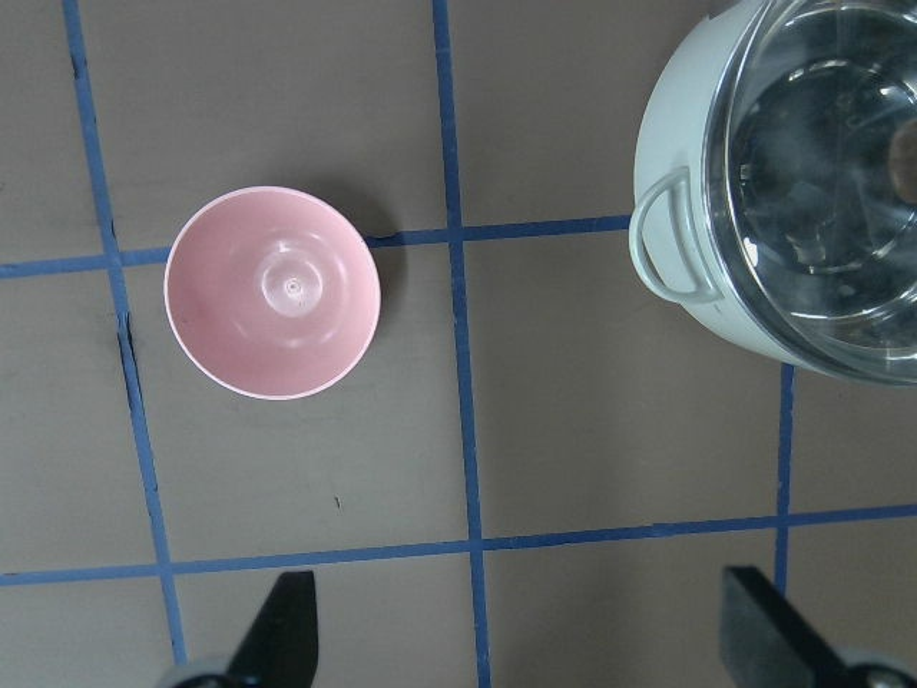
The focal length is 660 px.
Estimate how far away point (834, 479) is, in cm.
51.0
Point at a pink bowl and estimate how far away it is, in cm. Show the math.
Pixel: (272, 280)
Opposite edges: (165, 293), (378, 293)
Span in pixels = 378 - 165 = 213 px
Physical span: about 13.4 cm
Distance from the camera = focal length * physical span / span in pixels = 660 * 13.4 / 213 = 41.5 cm
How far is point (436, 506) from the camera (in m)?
0.51
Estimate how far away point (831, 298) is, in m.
0.43
